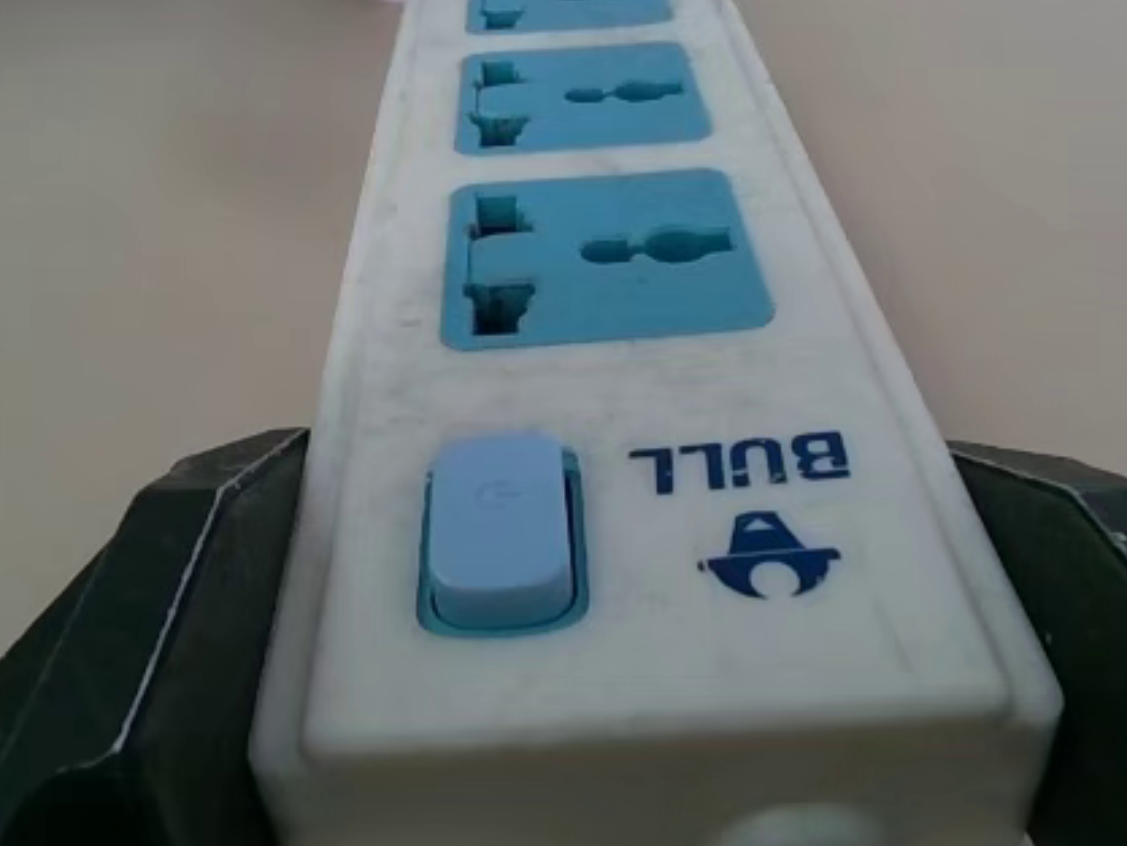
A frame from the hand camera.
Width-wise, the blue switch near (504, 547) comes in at 1 cm.
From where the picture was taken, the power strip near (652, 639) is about 7 cm away.
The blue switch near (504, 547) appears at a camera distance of 8 cm.
